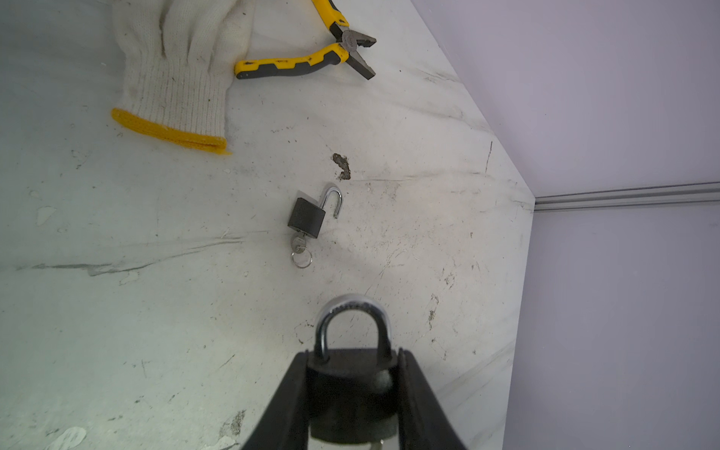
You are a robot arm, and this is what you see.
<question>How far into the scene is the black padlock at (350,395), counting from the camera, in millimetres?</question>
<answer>The depth is 79 mm.</answer>
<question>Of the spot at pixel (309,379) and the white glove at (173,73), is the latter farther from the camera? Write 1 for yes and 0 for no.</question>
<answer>1</answer>
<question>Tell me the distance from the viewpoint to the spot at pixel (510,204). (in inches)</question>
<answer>About 23.3 in.</answer>
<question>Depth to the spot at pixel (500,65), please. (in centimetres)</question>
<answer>Approximately 44.1 cm.</answer>
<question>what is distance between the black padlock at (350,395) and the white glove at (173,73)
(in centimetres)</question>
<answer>Approximately 22.5 cm.</answer>
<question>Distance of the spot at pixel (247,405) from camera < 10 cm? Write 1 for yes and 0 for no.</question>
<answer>0</answer>
